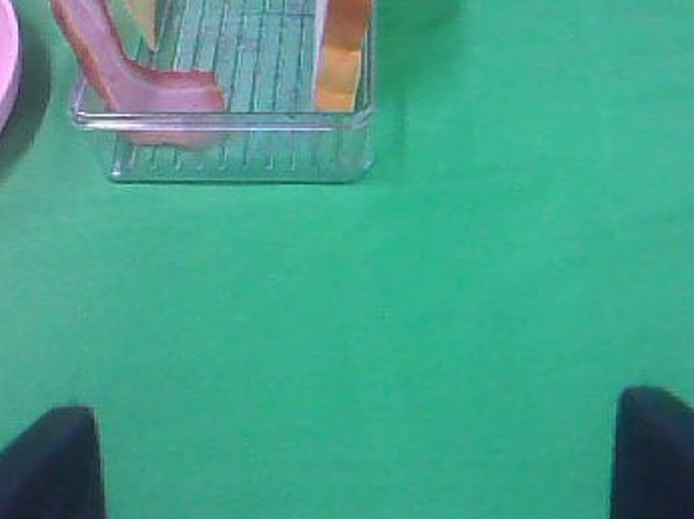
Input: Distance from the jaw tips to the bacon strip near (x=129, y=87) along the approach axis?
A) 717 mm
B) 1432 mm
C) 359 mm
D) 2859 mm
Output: C
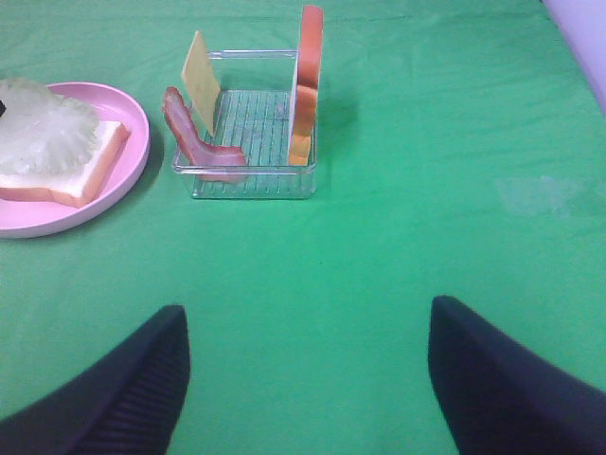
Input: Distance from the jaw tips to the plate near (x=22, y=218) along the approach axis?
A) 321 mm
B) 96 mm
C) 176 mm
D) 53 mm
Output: A
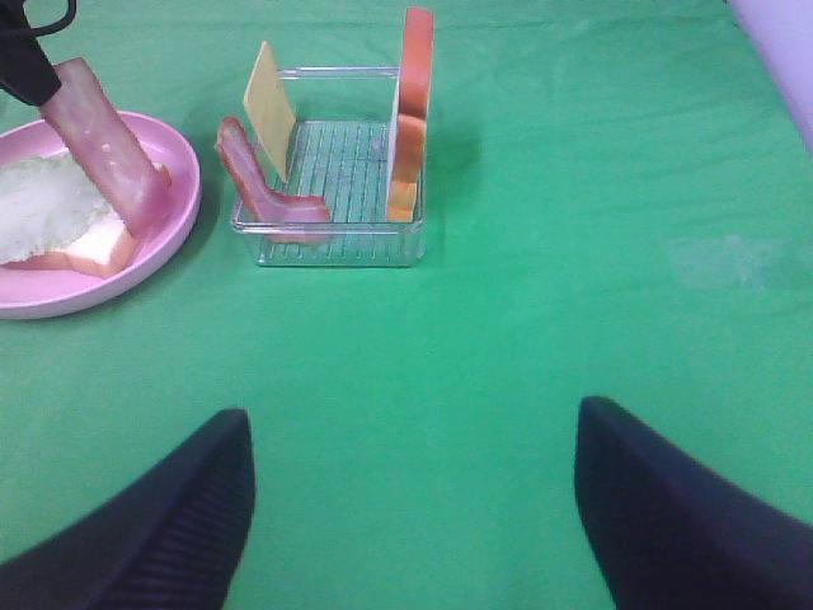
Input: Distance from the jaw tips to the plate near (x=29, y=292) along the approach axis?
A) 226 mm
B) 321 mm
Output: B
